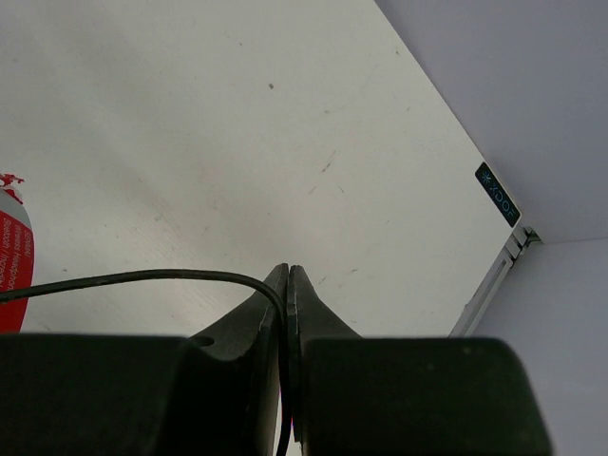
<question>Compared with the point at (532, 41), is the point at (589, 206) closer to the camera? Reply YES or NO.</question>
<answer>NO.</answer>
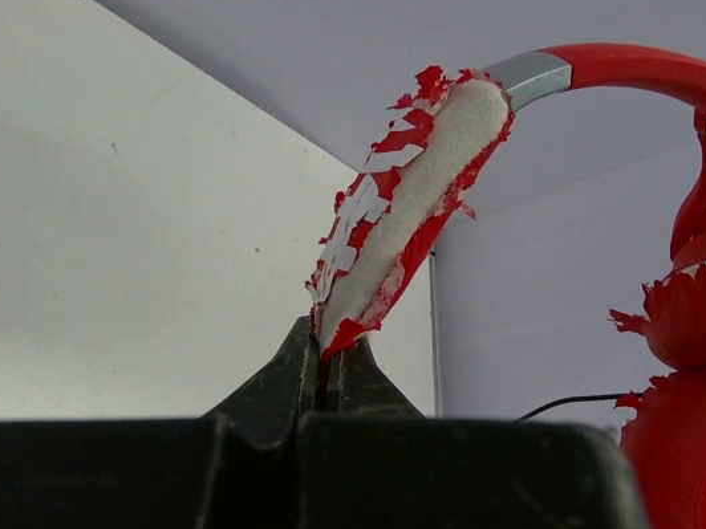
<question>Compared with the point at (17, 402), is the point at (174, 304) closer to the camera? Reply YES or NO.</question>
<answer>NO.</answer>
